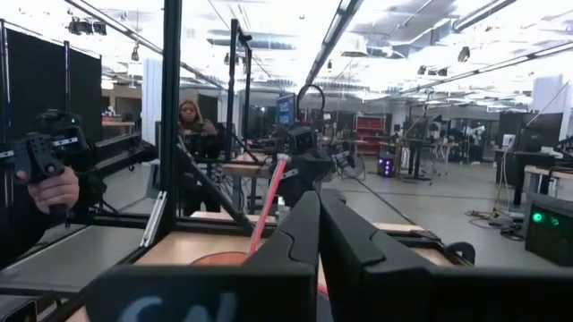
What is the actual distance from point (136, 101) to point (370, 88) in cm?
322.9

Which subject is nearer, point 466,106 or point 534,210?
point 534,210

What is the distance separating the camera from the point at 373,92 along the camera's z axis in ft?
13.813

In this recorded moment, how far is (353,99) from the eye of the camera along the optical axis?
168.86 inches

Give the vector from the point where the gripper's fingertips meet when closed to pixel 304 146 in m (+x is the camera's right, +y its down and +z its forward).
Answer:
(0.030, -0.044, 0.515)

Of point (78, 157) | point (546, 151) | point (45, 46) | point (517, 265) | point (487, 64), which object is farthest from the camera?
point (487, 64)

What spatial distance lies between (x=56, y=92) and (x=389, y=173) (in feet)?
12.556

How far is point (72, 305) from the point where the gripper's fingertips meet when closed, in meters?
0.477

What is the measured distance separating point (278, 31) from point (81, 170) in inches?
137.53

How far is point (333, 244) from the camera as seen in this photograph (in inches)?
2.98

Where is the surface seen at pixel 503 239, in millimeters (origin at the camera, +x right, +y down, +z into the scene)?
(1807, 677, 2373)

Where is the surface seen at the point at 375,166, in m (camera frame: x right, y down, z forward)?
(1.336, 0.132, 4.309)

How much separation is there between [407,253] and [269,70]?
4.149 meters

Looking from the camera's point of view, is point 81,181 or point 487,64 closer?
point 81,181

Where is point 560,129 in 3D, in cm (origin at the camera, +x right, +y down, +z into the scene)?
(235.2, -24.5, 245.4)

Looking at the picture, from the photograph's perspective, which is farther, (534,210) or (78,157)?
(534,210)

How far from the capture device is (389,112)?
430.6cm

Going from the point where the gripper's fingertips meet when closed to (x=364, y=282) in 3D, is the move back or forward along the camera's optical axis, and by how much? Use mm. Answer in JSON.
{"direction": "back", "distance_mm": 53}

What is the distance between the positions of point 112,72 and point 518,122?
15.357ft

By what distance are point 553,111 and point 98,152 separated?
3.534 meters

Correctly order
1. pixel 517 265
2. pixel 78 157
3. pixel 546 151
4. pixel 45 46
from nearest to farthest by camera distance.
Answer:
pixel 78 157 < pixel 45 46 < pixel 517 265 < pixel 546 151

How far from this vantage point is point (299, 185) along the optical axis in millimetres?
594

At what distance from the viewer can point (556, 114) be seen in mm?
2486

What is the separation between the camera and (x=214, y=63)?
4001mm

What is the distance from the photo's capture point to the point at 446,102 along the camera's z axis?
4206 mm

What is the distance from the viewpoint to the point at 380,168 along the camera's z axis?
4.204 metres

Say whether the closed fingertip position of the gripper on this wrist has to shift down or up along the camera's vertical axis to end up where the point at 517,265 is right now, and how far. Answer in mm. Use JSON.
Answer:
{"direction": "down", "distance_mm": 733}
